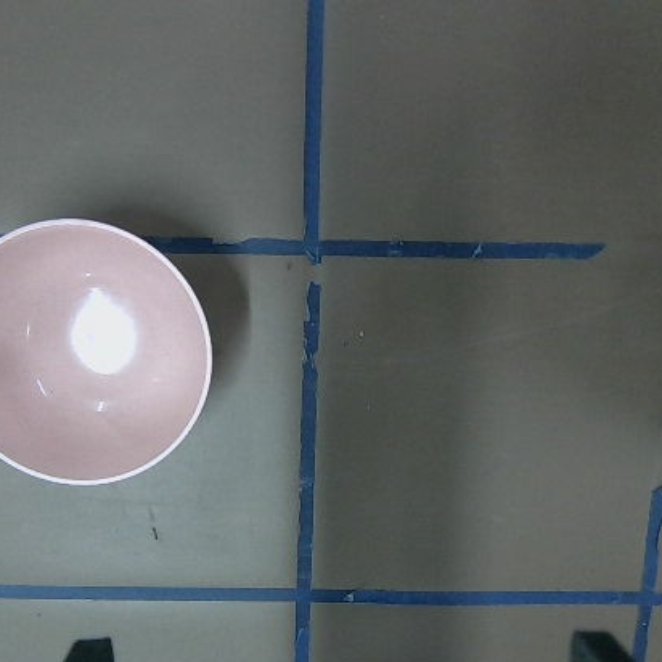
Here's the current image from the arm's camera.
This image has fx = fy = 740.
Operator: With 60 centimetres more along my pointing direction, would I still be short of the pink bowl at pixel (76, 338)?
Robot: no
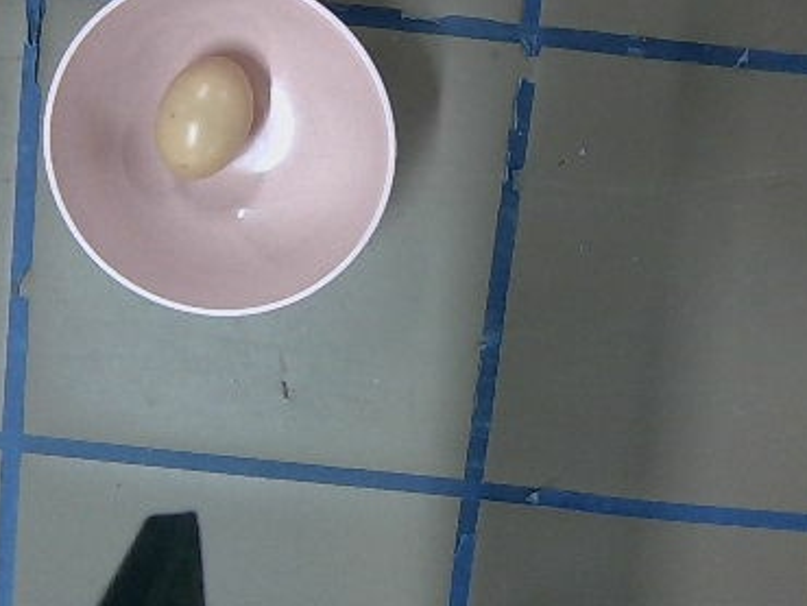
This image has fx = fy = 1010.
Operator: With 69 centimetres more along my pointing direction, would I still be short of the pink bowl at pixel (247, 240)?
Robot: no
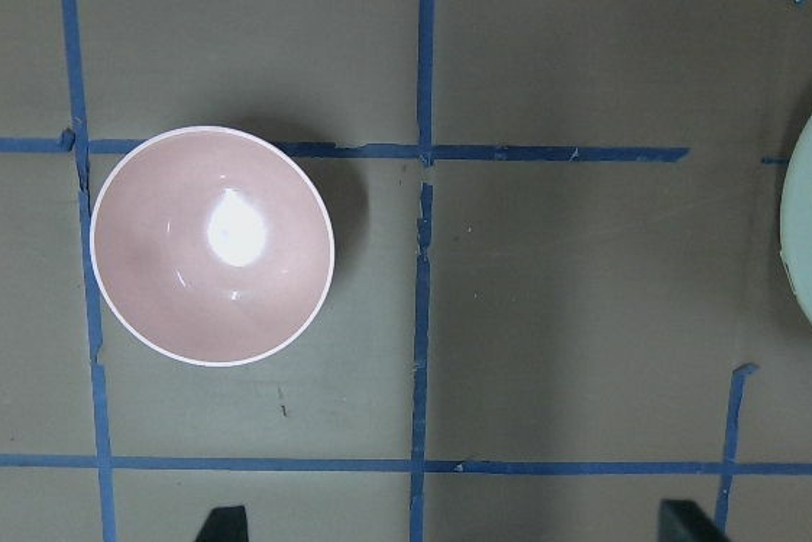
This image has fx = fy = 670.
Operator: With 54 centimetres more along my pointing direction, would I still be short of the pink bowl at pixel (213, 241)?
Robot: no
